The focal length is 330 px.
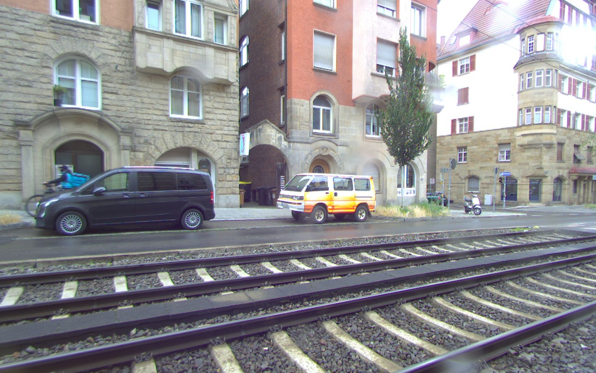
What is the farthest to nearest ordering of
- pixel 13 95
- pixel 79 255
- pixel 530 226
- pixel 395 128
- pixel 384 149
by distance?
pixel 384 149 → pixel 395 128 → pixel 530 226 → pixel 13 95 → pixel 79 255

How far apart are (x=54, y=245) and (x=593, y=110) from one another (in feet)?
165

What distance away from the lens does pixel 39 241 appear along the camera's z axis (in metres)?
7.99

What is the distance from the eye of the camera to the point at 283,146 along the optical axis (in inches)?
695

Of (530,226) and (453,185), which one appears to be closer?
(530,226)

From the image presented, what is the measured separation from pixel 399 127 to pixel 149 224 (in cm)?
1204

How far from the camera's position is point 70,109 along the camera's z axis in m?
12.7

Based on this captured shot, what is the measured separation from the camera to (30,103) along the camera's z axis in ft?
40.3

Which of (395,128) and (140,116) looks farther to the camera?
(395,128)

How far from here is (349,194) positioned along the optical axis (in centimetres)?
1404

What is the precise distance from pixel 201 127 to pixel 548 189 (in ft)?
111

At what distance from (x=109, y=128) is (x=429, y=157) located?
41.0m

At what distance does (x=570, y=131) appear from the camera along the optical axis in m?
34.8

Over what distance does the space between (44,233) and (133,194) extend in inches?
93.0

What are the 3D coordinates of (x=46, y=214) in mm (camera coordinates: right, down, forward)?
(-6646, 708, 8845)

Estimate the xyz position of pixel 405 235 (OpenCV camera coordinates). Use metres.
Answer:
(3.20, 1.40, 9.93)

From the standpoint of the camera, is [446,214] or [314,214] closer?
[314,214]

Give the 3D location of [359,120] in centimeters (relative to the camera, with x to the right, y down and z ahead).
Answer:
(372, -384, 2032)

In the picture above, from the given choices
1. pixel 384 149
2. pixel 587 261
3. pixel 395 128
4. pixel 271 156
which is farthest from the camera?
pixel 384 149

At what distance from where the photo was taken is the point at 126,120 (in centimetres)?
1387

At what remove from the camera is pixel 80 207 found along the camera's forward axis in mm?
9126

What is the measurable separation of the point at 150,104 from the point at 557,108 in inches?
1508

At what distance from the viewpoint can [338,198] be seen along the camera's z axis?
13.8 metres
